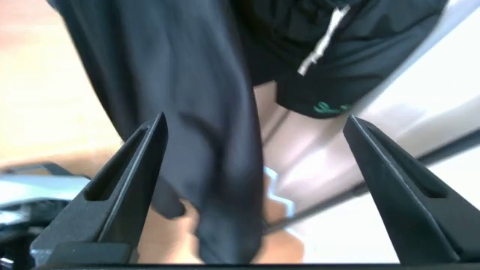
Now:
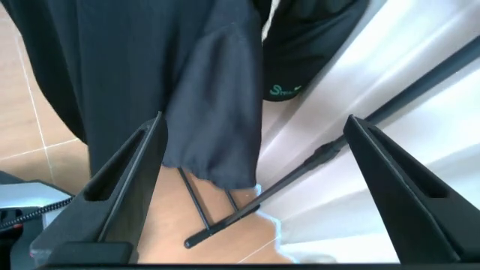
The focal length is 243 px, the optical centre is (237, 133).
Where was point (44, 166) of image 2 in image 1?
[89, 162]
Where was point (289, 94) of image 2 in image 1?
[335, 112]
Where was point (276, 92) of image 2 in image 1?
[320, 109]
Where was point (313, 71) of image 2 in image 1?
[364, 90]
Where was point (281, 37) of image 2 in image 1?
[334, 54]
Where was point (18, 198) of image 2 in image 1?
[66, 190]
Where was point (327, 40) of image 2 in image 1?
[384, 59]
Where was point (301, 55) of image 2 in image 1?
[353, 73]
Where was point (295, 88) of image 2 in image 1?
[342, 107]
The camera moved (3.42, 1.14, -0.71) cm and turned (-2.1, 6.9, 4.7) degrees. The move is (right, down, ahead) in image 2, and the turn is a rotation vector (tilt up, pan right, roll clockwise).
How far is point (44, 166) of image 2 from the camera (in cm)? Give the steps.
Same point in image 1: (89, 162)
Lens distortion: small
Corrected for the turn = (89, 162) rotated by (2.1, -6.9, -4.7) degrees = (49, 169)
Parallax in x = 49 - 44 = 5 px, too small to triangulate
Estimated depth ≈ 101.5 cm
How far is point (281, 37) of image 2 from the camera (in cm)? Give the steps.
Same point in image 1: (334, 54)
Lens distortion: small
Corrected for the turn = (334, 54) rotated by (2.1, -6.9, -4.7) degrees = (296, 41)
Parallax in x = 296 - 281 = 15 px
Pixels from centre = 296 - 237 = 59 px
Depth = (focal length × move right - pixels from centre × move ahead) / parallax = (243 × 3.42 - 59 × (-0.71)) / 15 = (831.06 - (-41.89)) / 15 = 872.95 / 15 = 58.2 cm
